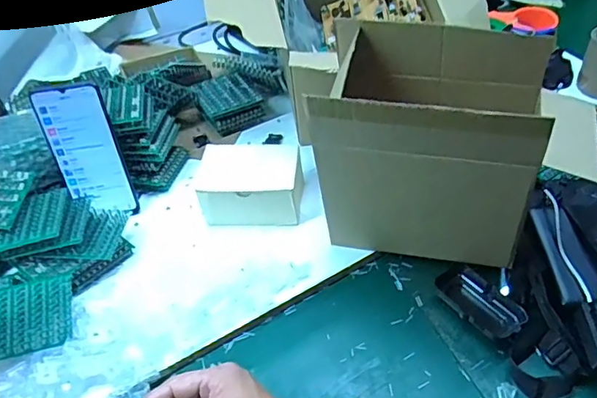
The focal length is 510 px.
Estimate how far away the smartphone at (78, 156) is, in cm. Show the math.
Edges: (62, 86), (105, 210)
True span parallel to the image plane: about 16.2 cm
Apparent span = sqrt((105 - 62)^2 + (210 - 86)^2) = 131 px
Depth = focal length * true span / apparent span = 510 * 16.2 / 131 = 63.1 cm
